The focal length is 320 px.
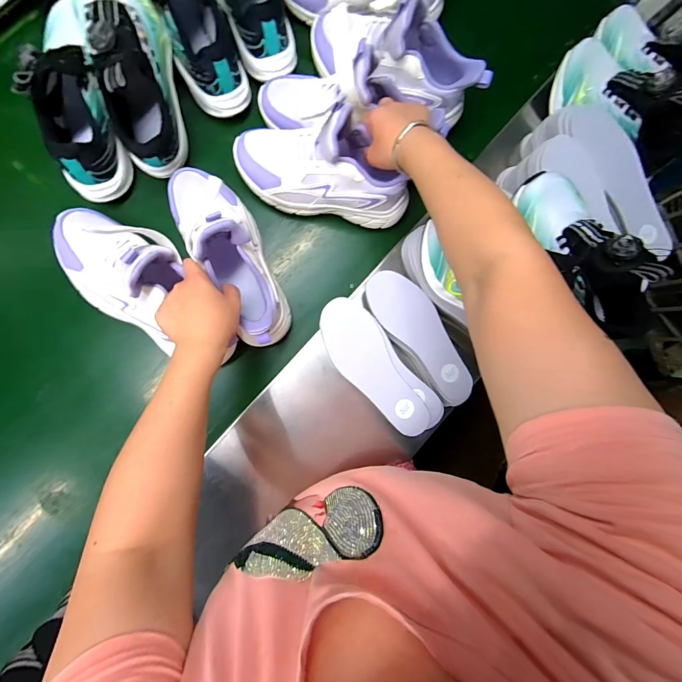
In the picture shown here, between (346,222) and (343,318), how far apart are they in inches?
6.40

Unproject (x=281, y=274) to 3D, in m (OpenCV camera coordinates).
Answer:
(-0.090, -0.101, 0.494)

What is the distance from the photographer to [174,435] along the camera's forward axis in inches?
11.07

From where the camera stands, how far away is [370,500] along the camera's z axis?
244mm

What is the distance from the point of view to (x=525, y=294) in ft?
0.739

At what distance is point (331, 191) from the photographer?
429 mm

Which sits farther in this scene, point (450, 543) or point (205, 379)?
point (205, 379)

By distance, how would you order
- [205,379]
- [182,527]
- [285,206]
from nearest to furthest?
[182,527]
[205,379]
[285,206]

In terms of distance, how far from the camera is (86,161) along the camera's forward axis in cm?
37.5

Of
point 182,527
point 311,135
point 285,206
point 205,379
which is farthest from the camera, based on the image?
point 285,206

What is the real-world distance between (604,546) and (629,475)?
0.035m

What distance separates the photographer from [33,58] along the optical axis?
33.3 centimetres

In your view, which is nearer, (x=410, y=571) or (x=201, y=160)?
(x=410, y=571)

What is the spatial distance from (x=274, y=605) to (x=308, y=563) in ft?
0.131

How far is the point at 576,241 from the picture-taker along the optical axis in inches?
13.91

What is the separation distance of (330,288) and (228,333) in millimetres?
205

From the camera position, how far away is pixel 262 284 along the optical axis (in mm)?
402

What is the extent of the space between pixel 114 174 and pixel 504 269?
479 millimetres

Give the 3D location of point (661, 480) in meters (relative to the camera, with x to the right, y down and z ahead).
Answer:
(0.144, 0.063, 0.146)

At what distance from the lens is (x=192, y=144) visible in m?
0.465

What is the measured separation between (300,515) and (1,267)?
0.524 m

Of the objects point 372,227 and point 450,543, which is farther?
point 372,227

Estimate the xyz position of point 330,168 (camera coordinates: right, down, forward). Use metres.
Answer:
(-0.014, -0.216, 0.406)
